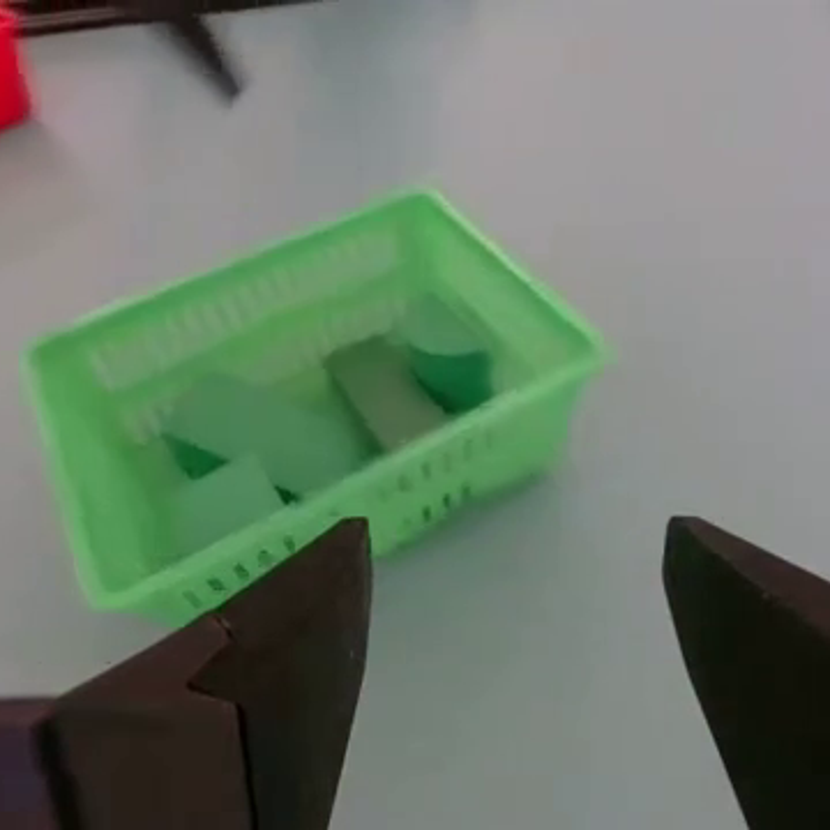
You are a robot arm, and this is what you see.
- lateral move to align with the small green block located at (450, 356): Left 0.9 cm
